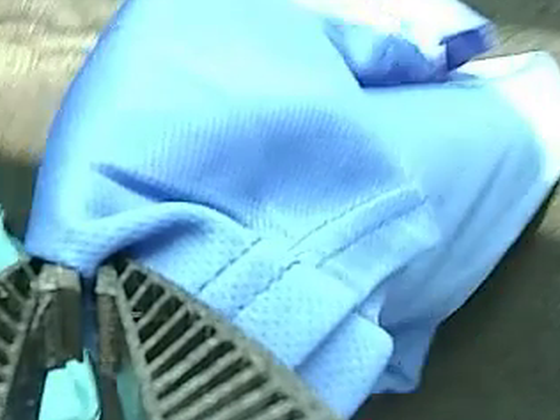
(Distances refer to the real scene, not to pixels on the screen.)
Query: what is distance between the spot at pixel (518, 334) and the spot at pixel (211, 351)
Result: 0.230 metres.
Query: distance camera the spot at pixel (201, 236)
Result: 0.142 metres.
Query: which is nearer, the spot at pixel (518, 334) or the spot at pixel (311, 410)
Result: The spot at pixel (311, 410).
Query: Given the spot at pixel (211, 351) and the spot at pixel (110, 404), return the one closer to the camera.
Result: The spot at pixel (211, 351).
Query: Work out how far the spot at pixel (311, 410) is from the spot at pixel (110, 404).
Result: 0.224 metres.
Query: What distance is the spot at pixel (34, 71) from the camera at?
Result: 0.303 metres.
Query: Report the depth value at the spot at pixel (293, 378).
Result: 0.102 metres.
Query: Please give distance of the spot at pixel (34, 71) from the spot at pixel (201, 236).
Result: 0.189 metres.
